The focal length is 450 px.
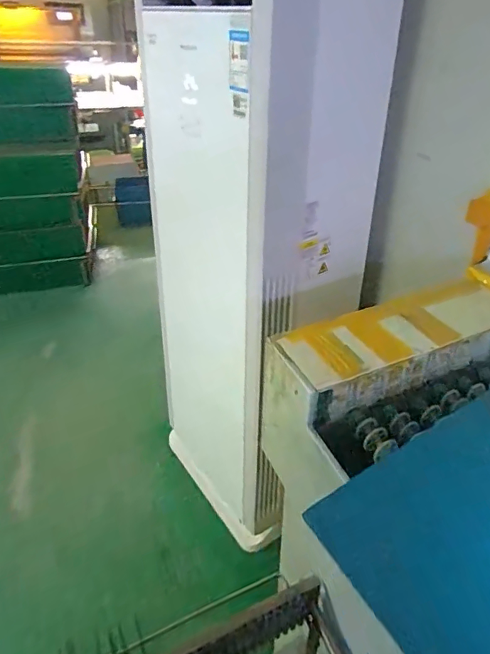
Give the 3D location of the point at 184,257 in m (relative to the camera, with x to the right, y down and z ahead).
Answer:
(-0.222, -0.275, 1.704)

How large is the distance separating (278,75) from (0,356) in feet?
6.96

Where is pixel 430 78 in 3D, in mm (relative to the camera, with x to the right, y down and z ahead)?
(432, -580, 946)

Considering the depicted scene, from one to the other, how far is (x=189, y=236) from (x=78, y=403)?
36.47 inches

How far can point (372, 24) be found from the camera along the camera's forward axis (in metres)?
0.92

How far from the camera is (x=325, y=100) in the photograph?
3.374ft

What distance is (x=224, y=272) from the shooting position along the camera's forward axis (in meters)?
1.73

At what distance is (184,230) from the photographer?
163.1 centimetres

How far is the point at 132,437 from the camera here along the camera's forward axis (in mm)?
1992

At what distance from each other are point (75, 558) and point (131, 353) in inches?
34.93

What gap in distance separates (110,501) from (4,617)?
40.9cm

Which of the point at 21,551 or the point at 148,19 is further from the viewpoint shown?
the point at 21,551

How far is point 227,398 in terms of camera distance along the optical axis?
1.86 metres

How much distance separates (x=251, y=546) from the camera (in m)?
1.66

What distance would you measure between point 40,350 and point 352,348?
2.08m

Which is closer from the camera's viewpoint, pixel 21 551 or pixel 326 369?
pixel 326 369

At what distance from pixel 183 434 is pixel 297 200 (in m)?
1.19

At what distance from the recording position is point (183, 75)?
1005 mm

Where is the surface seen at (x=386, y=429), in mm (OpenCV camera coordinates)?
(221, 149, 722)

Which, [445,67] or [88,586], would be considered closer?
[445,67]

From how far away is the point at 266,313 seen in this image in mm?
1089

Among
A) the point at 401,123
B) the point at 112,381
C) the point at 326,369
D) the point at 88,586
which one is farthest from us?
the point at 112,381

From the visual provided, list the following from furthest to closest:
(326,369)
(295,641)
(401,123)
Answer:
1. (401,123)
2. (295,641)
3. (326,369)
